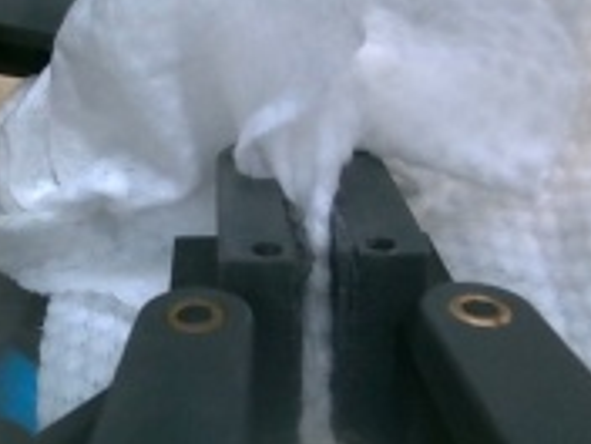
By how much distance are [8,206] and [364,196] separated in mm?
46

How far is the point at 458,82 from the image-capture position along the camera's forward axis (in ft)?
0.312

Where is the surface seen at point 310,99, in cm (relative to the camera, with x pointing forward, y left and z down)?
(9.2, -0.2, -1.6)

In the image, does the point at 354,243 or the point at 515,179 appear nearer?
the point at 354,243

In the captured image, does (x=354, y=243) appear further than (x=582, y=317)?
No

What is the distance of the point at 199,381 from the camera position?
2.35 inches

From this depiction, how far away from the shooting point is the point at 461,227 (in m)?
0.100

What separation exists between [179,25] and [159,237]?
2.8 centimetres

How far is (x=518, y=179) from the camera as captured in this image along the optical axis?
0.098 m

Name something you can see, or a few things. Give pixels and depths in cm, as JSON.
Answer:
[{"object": "white wipe", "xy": [320, 38], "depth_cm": 9.1}]

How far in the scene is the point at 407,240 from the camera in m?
0.078

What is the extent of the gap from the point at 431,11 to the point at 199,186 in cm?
3.8

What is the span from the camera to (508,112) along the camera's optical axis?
0.097m

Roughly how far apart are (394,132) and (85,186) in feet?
0.134

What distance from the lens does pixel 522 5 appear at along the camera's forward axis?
3.68 inches

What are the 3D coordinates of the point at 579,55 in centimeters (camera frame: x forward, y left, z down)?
(9.9, -3.7, -2.2)

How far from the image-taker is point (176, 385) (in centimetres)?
5.9
